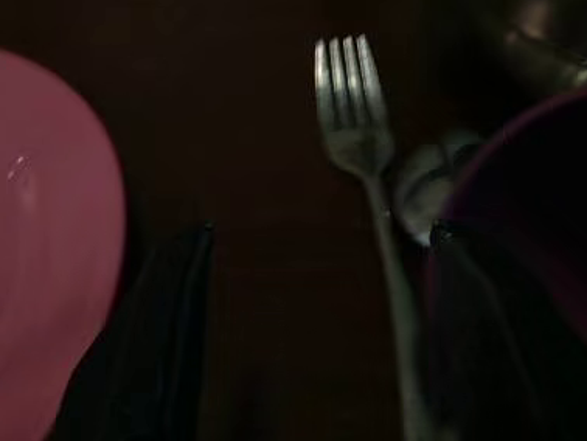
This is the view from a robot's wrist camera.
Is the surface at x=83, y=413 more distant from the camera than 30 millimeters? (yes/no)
Yes
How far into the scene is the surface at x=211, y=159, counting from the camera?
213 millimeters
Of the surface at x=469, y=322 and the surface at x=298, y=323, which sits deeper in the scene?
The surface at x=298, y=323
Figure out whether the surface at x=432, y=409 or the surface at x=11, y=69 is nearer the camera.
The surface at x=432, y=409
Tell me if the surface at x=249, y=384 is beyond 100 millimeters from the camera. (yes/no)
Yes
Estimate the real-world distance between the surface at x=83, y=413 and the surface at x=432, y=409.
109 millimeters
